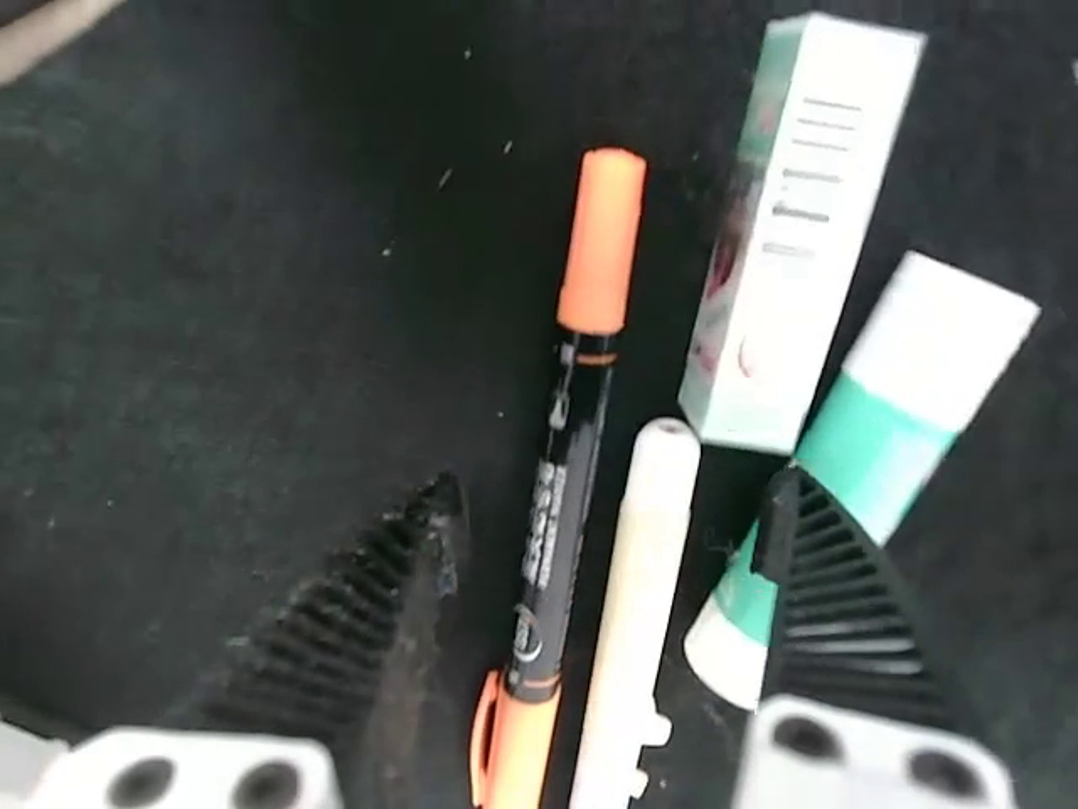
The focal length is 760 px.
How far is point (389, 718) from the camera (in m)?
0.094
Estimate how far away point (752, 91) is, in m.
0.109
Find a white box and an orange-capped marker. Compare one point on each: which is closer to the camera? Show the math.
White box: pixel (832, 85), depth ≈ 9.6 cm
Orange-capped marker: pixel (517, 703), depth ≈ 14.2 cm
Compare the depths: 9.6 < 14.2
Answer: white box
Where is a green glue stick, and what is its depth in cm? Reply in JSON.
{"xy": [945, 329], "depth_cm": 11.3}
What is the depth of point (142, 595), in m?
0.141
